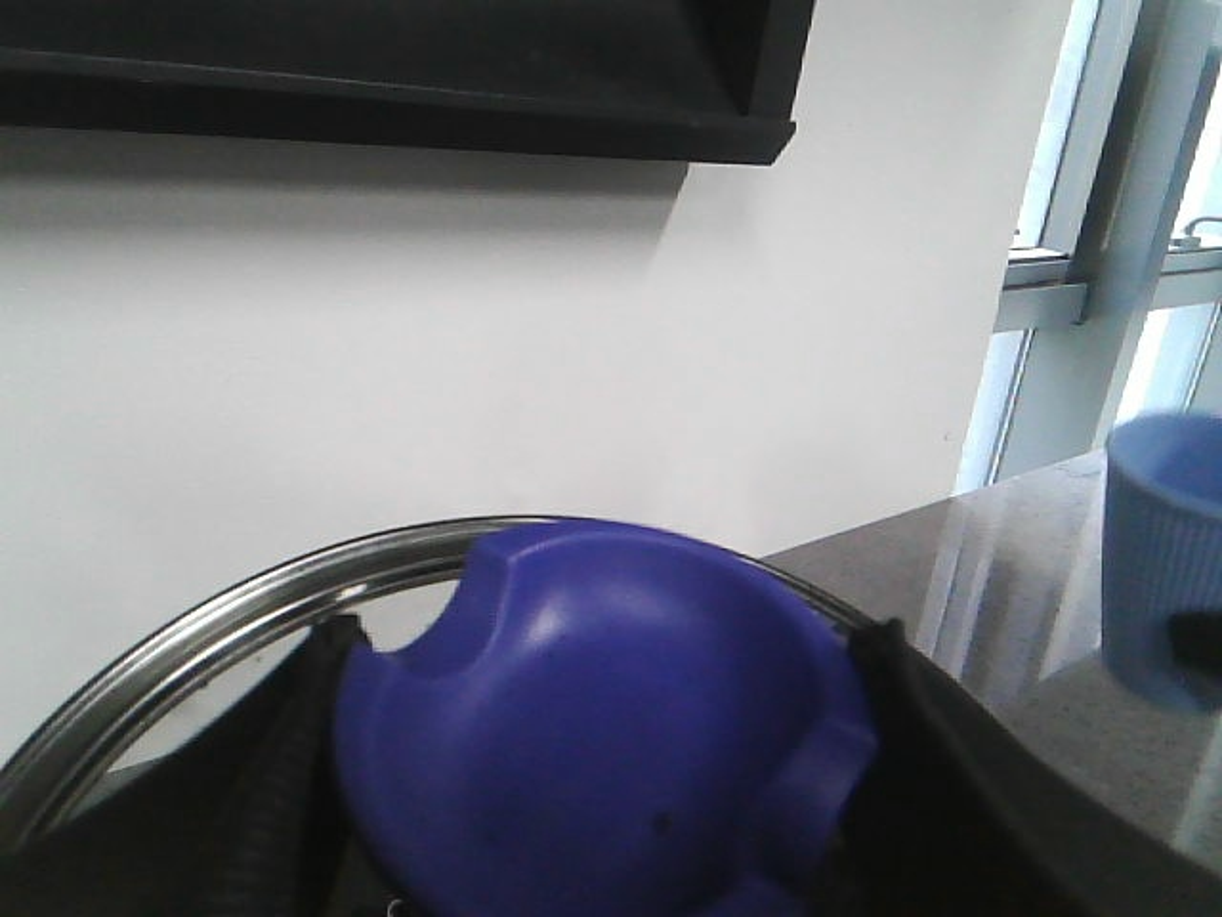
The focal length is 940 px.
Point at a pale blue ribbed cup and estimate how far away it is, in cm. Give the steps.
Position in the image: (1165, 457)
Edge pixels: (1161, 415), (1161, 703)
Apparent size = 703 - 415 = 288 px
Actual size ≈ 12.4 cm
Depth = focal length · actual size / apparent size = 940 · 12.4 / 288 = 40.5 cm
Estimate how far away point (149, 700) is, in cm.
16.1
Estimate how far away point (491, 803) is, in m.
0.101
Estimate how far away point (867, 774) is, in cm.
10.9
